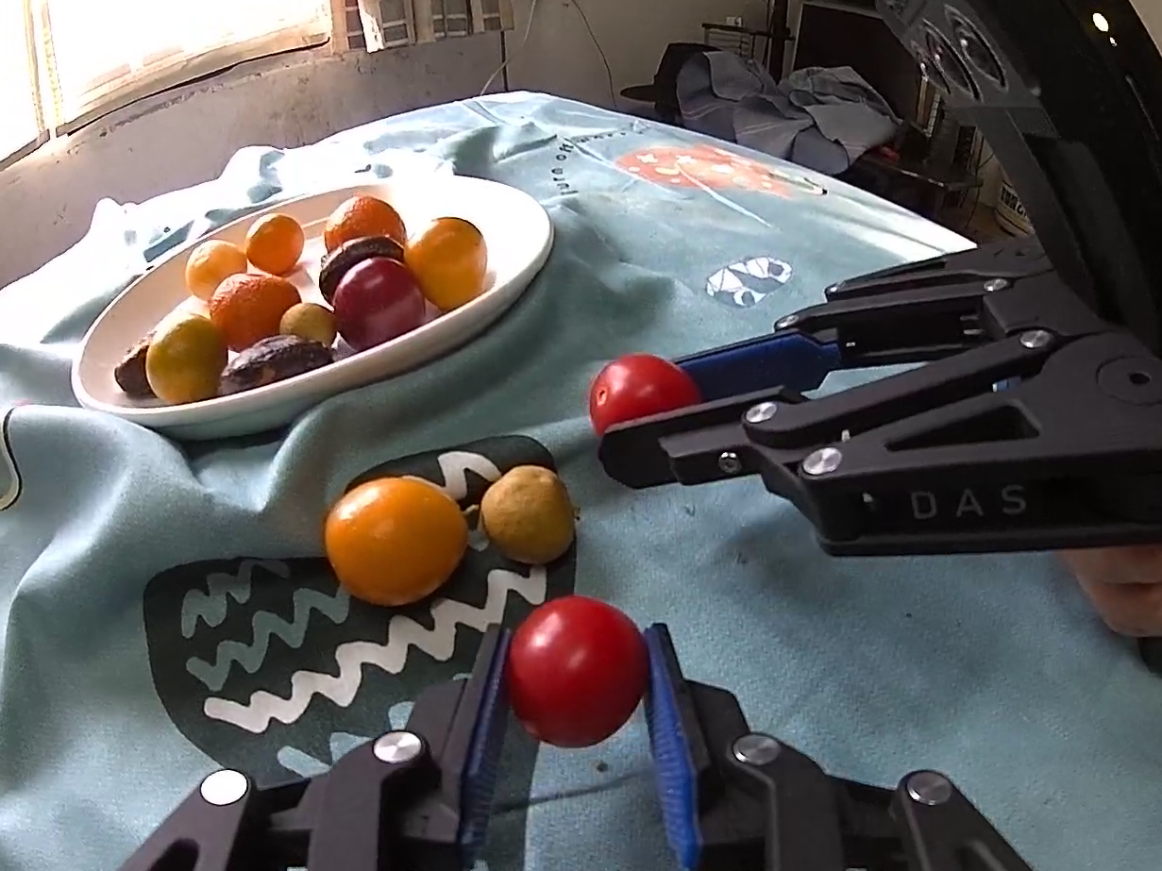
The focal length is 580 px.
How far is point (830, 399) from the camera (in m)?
0.10
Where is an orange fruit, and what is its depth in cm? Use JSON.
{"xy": [395, 540], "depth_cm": 14.4}
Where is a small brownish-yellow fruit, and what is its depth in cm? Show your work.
Pixel: (528, 513)
Endpoints: (527, 466), (527, 564)
Apparent size = 564 − 466 = 98 px
Actual size ≈ 2.7 cm
Depth = focal length × actual size ÷ apparent size = 580 × 2.7 ÷ 98 = 16.0 cm
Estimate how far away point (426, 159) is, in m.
0.37
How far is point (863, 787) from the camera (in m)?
0.07
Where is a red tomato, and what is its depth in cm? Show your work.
Pixel: (575, 669)
Endpoints: (506, 671), (648, 671)
Apparent size = 648 − 506 = 142 px
Actual size ≈ 2.7 cm
Depth = focal length × actual size ÷ apparent size = 580 × 2.7 ÷ 142 = 11.0 cm
